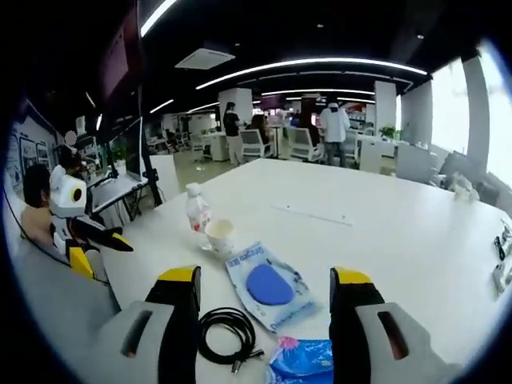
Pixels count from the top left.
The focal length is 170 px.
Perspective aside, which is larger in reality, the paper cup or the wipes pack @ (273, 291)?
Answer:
wipes pack
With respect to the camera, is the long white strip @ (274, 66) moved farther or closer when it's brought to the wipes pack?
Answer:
closer
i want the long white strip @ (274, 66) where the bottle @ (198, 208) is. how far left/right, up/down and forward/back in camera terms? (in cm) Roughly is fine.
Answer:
left: 43, down: 336, back: 305
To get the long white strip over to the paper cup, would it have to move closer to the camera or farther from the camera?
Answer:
closer
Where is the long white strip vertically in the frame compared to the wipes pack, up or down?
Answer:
up
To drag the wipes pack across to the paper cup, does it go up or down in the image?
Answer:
up
